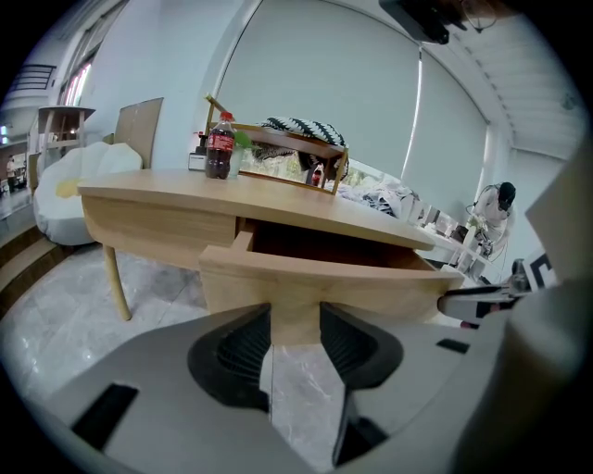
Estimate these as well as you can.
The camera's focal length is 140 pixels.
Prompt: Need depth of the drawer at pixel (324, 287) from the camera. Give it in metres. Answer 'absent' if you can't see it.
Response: ~0.098 m.

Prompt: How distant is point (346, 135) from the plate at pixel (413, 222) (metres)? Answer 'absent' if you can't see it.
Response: absent

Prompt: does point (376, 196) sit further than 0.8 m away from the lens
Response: Yes.

